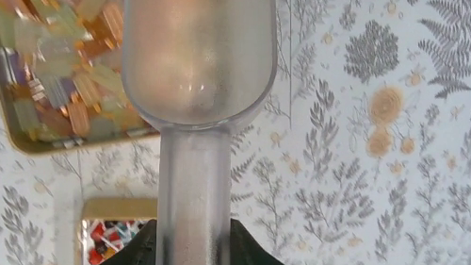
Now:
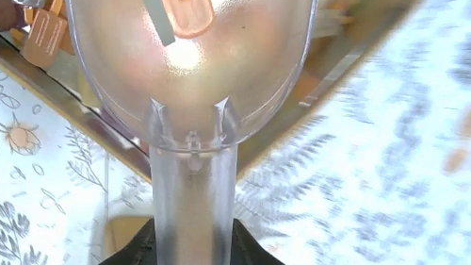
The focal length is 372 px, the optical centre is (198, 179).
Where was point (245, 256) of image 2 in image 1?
on the gripper
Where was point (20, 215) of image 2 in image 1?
[21, 197]
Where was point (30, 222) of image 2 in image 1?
[28, 203]
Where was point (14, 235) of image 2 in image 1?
[18, 213]
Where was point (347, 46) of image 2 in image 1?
hidden
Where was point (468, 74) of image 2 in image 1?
[363, 71]
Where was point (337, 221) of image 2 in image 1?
[279, 201]
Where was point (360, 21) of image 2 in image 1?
hidden
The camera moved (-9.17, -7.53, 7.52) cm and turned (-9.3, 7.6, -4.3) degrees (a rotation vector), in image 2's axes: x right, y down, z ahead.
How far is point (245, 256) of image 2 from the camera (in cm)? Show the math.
Match in image 1: it moves with the camera, so can't triangulate
Estimated depth: about 10.1 cm
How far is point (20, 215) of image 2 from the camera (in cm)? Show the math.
Match in image 1: (21, 197)
Lens distortion: small
Corrected for the turn = (21, 197) rotated by (9.3, -7.6, 4.3) degrees = (-45, 119)
Shift in y = 119 - 215 = -96 px
Pixels from centre = 119 - 179 = -60 px
Depth = (focal length * move down - pixels from centre * move ahead) / shift = (372 * (-7.53) - (-60) * 7.52) / (-96) = (-2801.16 - (-451.2)) / (-96) = -2349.96 / (-96) = 24.5 cm
